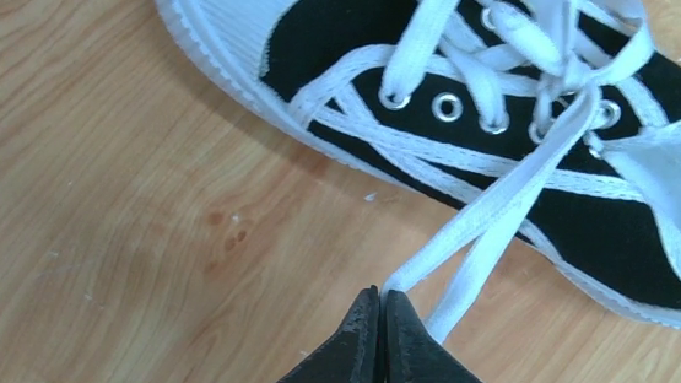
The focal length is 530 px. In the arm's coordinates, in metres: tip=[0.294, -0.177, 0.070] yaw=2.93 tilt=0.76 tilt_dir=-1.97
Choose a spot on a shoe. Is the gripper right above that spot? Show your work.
Shoe: at (430, 54)
Going straight down, the gripper lands at: (354, 259)
Offset right in the image ~ 0.014 m
Offset up in the image ~ 0.068 m
Image right, in the arm's axes = (cos(yaw), sin(yaw)) = (cos(2.93), sin(2.93)) = (-0.978, 0.210)
Image up, in the arm's axes = (-sin(yaw), cos(yaw)) = (-0.210, -0.978)
Move = offset right * image right + offset up * image up = 0.014 * (-0.978, 0.210) + 0.068 * (-0.210, -0.978) = (-0.028, -0.064) m
Target = tip + move = (0.294, -0.177) + (-0.028, -0.064) = (0.266, -0.241) m
Distance to move = sqrt((-0.028)**2 + (-0.064)**2) = 0.070 m
Lined up (within 0.02 m)? 0.070 >= 0.02, so no
